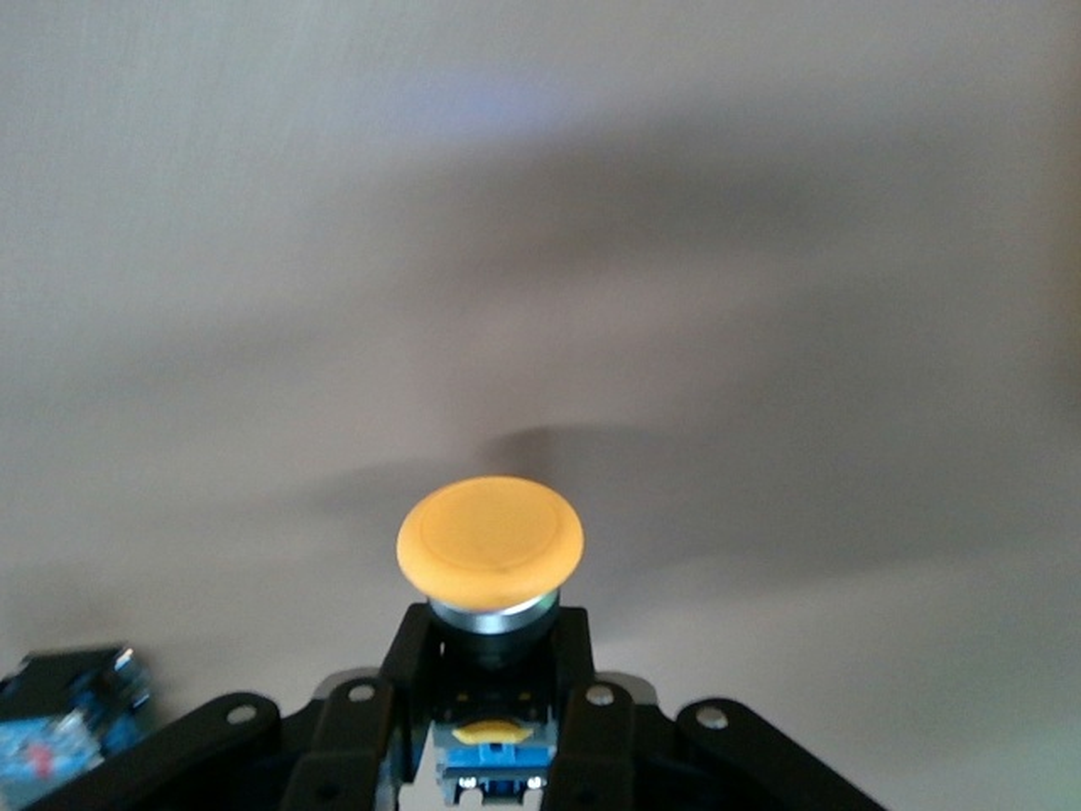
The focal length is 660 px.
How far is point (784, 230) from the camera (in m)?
0.163
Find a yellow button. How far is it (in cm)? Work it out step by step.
Location: (490, 541)
Edges: (397, 544), (581, 544)
Size in the image = 581 - 397 = 184 px
Real size ≈ 3.8 cm
Depth = focal length · real size / size in the image = 660 · 3.8 / 184 = 13.6 cm
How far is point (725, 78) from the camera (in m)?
0.148
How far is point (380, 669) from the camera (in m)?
0.128
